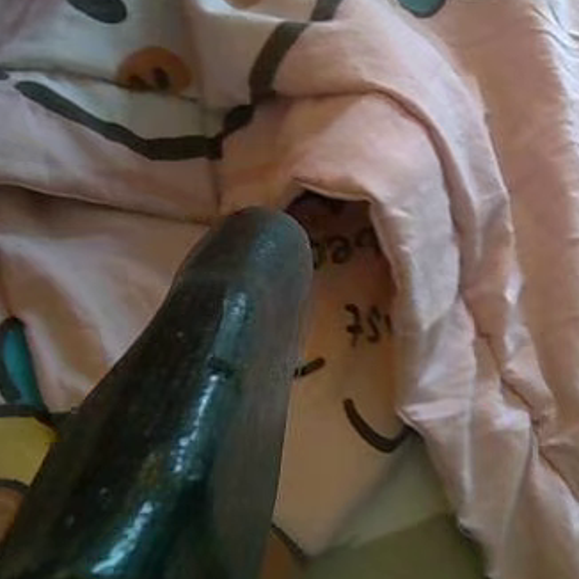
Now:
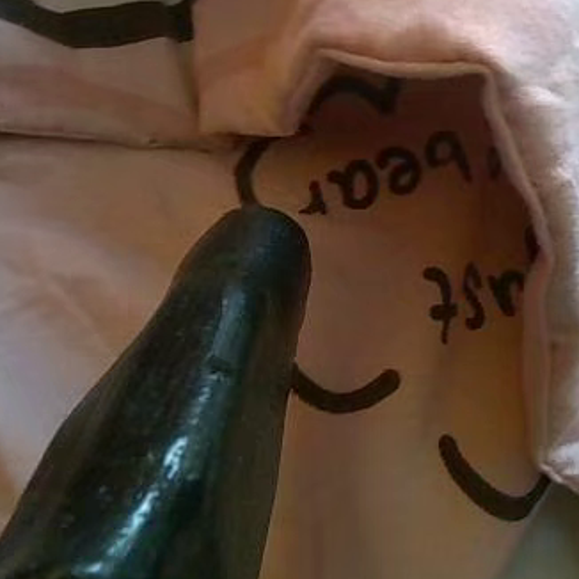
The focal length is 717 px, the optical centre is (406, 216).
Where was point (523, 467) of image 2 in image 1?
[388, 417]
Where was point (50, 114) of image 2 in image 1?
[139, 197]
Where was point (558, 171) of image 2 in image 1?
[402, 247]
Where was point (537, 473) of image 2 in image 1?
[399, 421]
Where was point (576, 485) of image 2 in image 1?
[417, 427]
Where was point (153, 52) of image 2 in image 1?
[197, 166]
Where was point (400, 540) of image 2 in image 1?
[315, 450]
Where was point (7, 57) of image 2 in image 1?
[120, 164]
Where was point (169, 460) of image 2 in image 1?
on the gripper
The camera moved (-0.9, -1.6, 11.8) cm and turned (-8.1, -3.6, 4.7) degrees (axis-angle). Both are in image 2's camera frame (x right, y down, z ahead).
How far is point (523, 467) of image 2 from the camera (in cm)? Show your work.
Match in image 1: (388, 417)
Lens distortion: small
With the camera's turn undone = (388, 417) rotated by (8.1, 3.6, -4.7) degrees = (445, 310)
Shift in y = 310 - 467 = -157 px
Pixels from centre = 310 - 216 = 94 px
Depth = (focal length * move down - pixels from centre * move ahead) / shift = (717 * (-1.6) - 94 * 11.8) / (-157) = (-1147.2 - 1109.2) / (-157) = -2256.4 / (-157) = 14.4 cm
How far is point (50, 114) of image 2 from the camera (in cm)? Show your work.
Match in image 1: (139, 197)
Lens distortion: small
With the camera's turn undone = (139, 197) rotated by (8.1, 3.6, -4.7) degrees = (182, 116)
Shift in x = 182 - 50 = 132 px
Pixels from centre = 182 - 406 = -224 px
Depth = (focal length * move right - pixels from centre * move ahead) / shift = (717 * (-0.9) - (-224) * 11.8) / 132 = (-645.3 - (-2643.2)) / 132 = 1997.9 / 132 = 15.1 cm
